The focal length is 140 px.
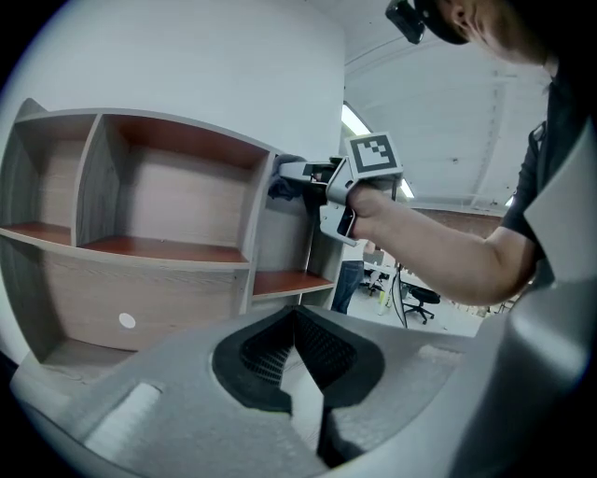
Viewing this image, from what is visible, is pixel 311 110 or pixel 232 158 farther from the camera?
pixel 311 110

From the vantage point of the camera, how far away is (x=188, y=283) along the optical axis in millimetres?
291

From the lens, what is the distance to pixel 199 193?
279 mm

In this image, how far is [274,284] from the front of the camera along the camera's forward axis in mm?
324

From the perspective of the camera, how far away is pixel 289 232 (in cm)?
44.5

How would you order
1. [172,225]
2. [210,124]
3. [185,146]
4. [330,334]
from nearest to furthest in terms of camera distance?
[330,334], [210,124], [185,146], [172,225]

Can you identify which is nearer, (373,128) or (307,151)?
(307,151)

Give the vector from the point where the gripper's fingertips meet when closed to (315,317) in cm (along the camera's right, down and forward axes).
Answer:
(0.5, 0.1, -2.4)

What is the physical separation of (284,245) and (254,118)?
38.8cm

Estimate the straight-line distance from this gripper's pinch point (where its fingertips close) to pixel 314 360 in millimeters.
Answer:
45

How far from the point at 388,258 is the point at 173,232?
8.353 feet

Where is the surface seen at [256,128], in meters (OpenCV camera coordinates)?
(-0.108, -0.303, 0.331)

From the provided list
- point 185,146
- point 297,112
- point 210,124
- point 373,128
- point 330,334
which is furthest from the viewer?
point 373,128

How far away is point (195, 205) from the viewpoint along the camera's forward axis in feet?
0.91

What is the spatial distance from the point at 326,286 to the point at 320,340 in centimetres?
32.0

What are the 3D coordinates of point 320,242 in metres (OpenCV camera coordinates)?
(0.081, 0.019, 0.460)

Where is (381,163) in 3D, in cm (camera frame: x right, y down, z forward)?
(10.6, -9.1, 14.9)

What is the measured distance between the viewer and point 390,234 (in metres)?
0.17

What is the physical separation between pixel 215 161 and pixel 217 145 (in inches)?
3.24

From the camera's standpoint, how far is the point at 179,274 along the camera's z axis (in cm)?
27.6

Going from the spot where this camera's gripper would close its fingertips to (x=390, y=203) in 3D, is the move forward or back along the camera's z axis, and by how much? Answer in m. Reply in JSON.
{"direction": "forward", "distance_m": 0.059}

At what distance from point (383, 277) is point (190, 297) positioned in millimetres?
3713

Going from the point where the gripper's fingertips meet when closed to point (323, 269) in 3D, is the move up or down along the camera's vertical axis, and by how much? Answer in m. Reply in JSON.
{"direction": "down", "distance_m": 0.051}

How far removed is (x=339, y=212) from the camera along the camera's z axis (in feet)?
0.65

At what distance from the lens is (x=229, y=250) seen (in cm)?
29.7

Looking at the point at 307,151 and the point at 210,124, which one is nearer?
the point at 210,124

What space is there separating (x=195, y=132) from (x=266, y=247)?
321mm
